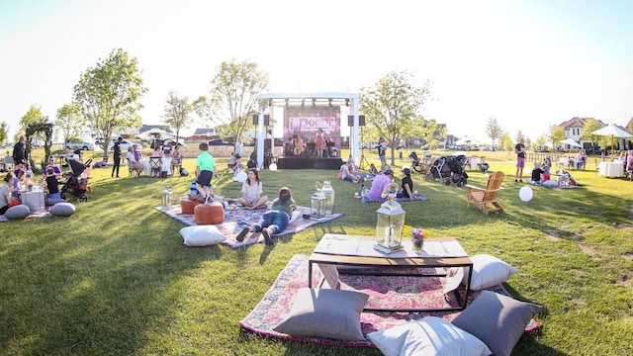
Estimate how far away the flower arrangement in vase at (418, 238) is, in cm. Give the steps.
Edge pixels: (414, 227), (419, 251)
Actual size: about 24.3 cm
Apparent size = sqrt((419 - 414)^2 + (251 - 227)^2) = 25 px
Focal length: about 370 px
Distance from the camera = focal length * actual size / apparent size = 370 * 24.3 / 25 = 359.6 cm
